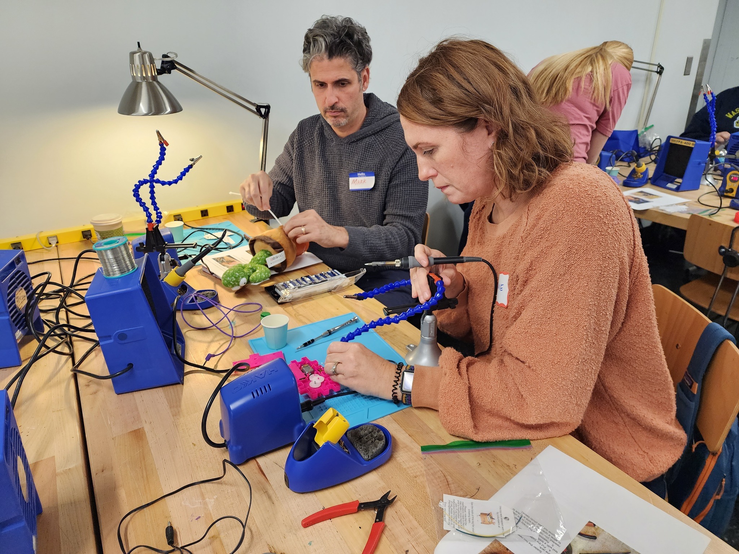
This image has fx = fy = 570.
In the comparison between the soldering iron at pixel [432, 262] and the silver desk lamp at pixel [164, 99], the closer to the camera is the soldering iron.
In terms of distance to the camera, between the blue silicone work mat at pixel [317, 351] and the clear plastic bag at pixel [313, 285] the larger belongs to the clear plastic bag.
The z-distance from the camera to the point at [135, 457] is 29 inches.
